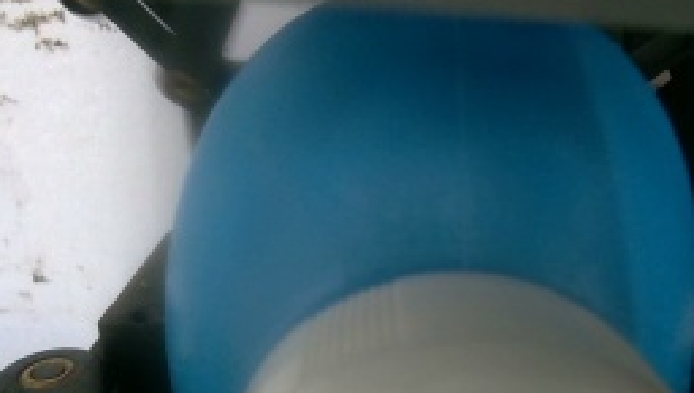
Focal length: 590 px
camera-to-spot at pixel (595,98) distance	0.085 m
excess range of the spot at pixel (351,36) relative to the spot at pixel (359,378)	0.028 m
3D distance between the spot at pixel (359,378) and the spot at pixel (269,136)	0.041 m
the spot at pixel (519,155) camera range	0.080 m
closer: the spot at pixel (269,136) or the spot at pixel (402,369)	The spot at pixel (402,369)
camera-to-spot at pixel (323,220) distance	0.082 m
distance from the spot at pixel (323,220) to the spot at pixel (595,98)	0.042 m
